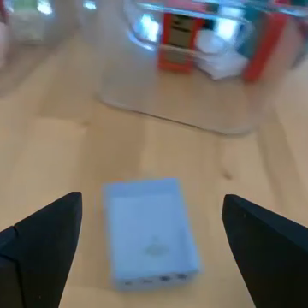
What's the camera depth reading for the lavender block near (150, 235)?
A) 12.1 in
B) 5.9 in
B)
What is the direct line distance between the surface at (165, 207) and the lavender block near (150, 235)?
0.8 in
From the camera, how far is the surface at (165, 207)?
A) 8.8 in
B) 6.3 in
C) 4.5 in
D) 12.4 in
B)
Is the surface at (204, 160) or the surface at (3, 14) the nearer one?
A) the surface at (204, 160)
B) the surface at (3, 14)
A)
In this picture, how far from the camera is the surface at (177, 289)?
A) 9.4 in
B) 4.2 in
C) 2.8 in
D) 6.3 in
D)
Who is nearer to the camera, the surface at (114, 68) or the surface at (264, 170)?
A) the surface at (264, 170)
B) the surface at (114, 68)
A)
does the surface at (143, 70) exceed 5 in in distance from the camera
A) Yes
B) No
A)
